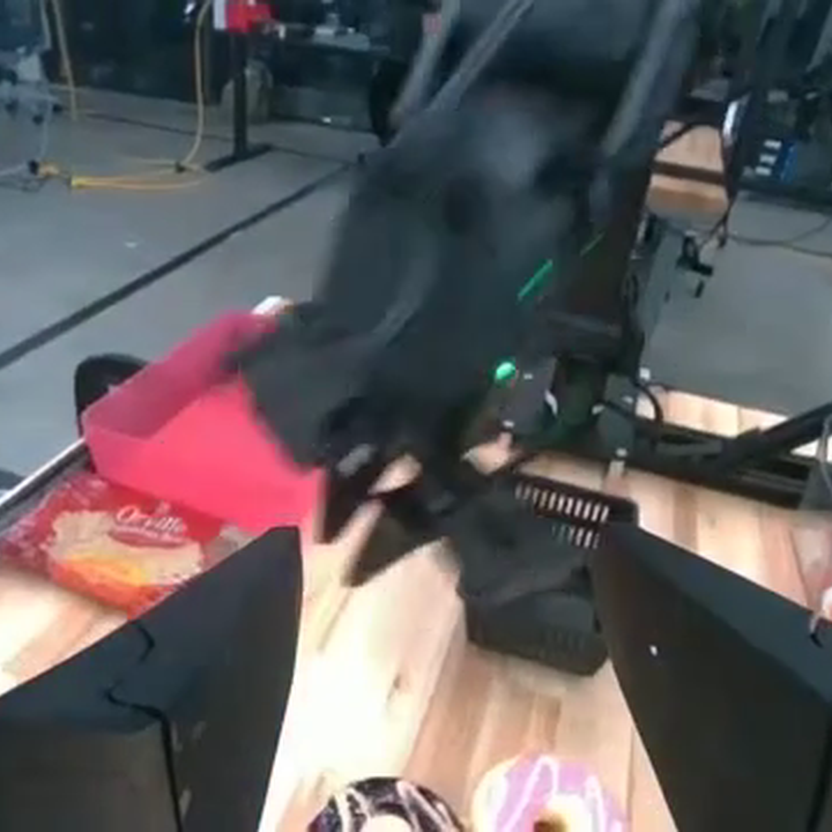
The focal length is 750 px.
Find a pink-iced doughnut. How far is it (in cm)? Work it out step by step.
Position in the image: (537, 796)
Edge pixels: (474, 792), (606, 792)
Span in pixels = 606 - 474 = 132 px
Real span ≈ 7.0 cm
Depth = focal length · real span / span in pixels = 750 · 7.0 / 132 = 39.8 cm
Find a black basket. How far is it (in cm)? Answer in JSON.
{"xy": [537, 627], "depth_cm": 47.7}
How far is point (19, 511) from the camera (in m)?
0.553
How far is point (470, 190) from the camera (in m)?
0.208
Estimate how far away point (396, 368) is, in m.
0.226
